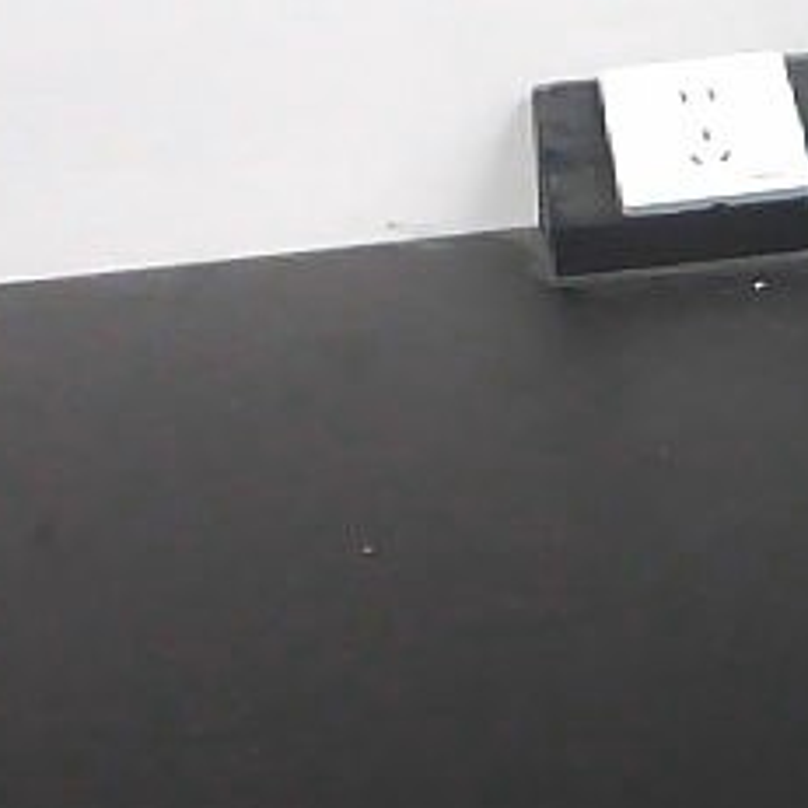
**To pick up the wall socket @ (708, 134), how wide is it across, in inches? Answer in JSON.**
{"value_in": 3.4}

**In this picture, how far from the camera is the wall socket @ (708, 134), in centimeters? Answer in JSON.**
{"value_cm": 78.2}

